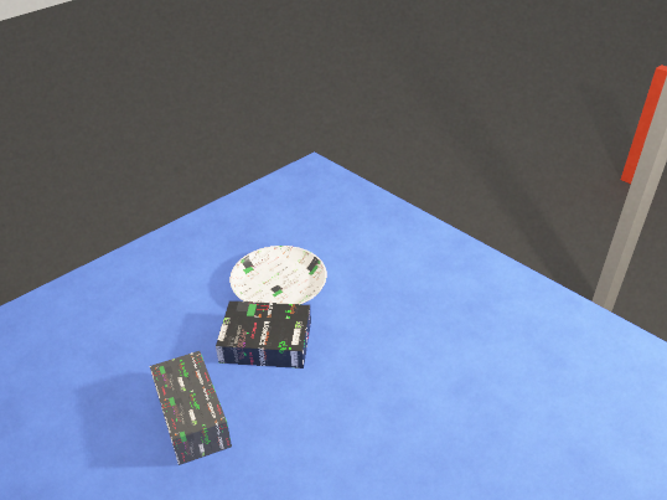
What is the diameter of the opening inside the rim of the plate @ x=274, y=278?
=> Around 149 mm
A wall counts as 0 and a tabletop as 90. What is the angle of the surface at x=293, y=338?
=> Around 90°
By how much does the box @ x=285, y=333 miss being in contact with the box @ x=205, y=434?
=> Around 29 mm
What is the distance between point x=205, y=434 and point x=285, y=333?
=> Around 198 mm
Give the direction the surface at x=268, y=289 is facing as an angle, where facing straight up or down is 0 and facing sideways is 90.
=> Around 0°
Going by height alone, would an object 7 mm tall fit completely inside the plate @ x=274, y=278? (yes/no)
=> Yes
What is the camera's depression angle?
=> Around 38°
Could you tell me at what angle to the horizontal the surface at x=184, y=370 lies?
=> Around 0°
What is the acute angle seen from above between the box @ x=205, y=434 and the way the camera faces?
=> Around 23°
